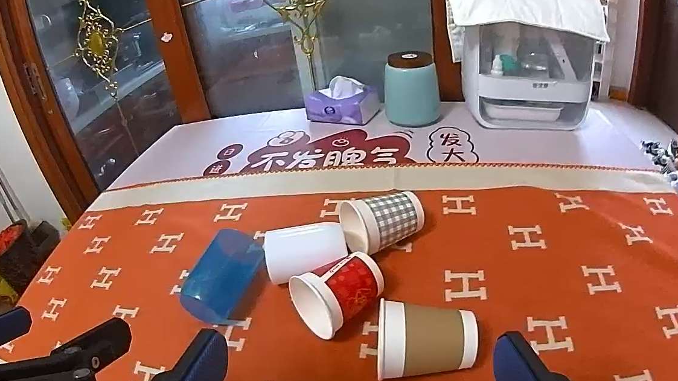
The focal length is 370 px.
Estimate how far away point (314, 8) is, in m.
0.74
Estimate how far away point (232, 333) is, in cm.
39.9
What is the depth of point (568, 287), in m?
0.39
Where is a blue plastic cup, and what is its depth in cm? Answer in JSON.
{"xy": [218, 283], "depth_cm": 39.6}
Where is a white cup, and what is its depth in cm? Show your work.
Pixel: (295, 250)
Endpoints: (265, 259), (346, 245)
Apparent span = √((346 - 265)² + (259 - 245)²) = 82 px
Actual span ≈ 9.4 cm
Depth = focal length × actual span / apparent span = 370 × 9.4 / 82 = 42.4 cm
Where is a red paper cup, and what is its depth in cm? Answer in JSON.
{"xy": [335, 291], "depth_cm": 35.3}
